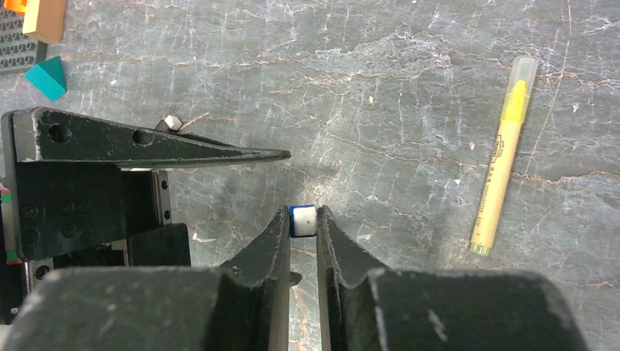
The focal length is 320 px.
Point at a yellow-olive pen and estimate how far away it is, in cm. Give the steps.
Pixel: (526, 62)
Endpoints: (478, 253), (527, 56)
Span in the image = √((527 − 478)² + (253 − 56)²) = 203 px
True span ≈ 12.0 cm
Distance = focal length × true span ÷ span in the image = 320 × 12.0 ÷ 203 = 18.9 cm
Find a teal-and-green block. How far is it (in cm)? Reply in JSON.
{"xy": [46, 74], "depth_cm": 33.7}
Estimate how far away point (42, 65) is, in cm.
33.6
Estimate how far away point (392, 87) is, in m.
0.22
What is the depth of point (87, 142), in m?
0.13
